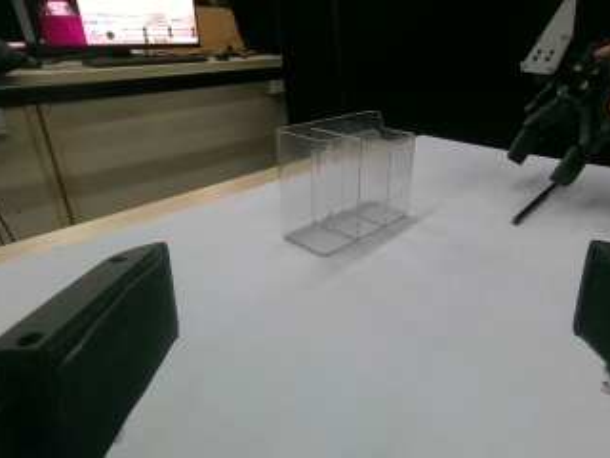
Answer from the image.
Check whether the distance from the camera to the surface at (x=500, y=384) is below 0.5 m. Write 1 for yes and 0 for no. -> 1
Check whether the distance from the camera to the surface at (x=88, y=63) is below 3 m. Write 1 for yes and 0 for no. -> 1
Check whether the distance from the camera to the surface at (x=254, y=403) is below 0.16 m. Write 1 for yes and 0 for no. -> 0
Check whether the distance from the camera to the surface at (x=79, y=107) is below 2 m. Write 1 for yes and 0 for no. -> 1
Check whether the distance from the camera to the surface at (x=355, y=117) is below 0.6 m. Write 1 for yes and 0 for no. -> 1
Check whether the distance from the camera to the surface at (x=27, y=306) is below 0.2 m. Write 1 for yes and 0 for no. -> 0
